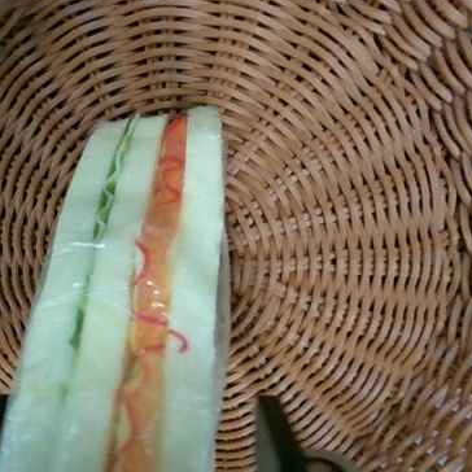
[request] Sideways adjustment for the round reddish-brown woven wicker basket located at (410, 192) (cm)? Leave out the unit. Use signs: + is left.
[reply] -10.0
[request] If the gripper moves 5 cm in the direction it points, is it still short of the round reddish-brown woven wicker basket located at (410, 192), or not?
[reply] No
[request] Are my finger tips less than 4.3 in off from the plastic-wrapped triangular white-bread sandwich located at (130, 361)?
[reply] Yes
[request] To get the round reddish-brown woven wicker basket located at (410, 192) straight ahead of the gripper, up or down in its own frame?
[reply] up
